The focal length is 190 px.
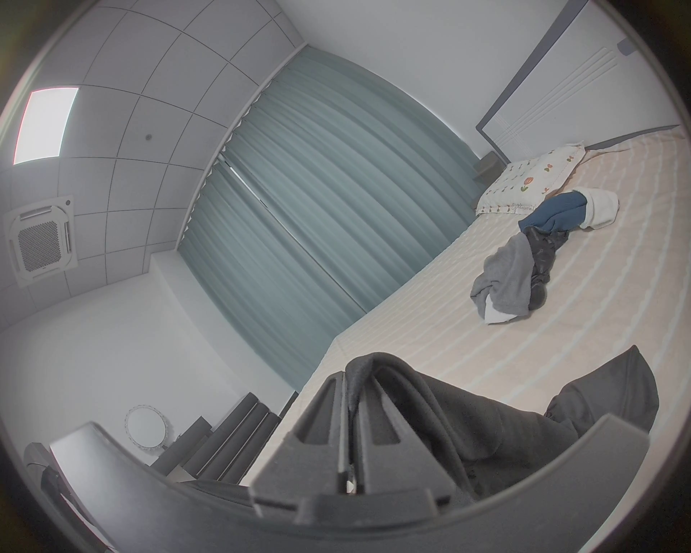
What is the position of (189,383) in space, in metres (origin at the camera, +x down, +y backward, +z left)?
(1.298, -1.655, 1.889)

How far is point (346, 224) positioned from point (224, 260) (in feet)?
5.31

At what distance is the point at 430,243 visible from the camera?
1.47 meters

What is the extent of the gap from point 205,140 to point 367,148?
181.5 centimetres

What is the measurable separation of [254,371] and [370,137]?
2.94 m

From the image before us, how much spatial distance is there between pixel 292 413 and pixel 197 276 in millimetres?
2533

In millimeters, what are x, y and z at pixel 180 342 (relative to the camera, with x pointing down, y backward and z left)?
(863, -1894, 2175)

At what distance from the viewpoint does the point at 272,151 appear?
5.249 ft

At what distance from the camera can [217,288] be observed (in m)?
2.25

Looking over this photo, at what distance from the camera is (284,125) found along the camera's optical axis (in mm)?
1505

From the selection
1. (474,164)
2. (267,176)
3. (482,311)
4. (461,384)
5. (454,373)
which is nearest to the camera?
(461,384)

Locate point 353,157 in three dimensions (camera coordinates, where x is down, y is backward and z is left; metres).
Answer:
(-1.033, -1.451, -0.080)

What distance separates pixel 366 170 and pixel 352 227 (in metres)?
0.51

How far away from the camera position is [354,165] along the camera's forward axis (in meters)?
1.47

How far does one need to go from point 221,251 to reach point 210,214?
1.659ft

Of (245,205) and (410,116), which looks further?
(245,205)

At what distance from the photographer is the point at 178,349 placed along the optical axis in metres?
1.82

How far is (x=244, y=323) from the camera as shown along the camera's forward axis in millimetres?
2251

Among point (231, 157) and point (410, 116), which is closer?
point (410, 116)

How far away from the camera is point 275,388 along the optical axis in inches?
87.24

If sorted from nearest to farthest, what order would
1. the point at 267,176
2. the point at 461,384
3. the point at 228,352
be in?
1. the point at 461,384
2. the point at 267,176
3. the point at 228,352

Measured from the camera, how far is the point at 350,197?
1.55 meters

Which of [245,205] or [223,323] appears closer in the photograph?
[245,205]
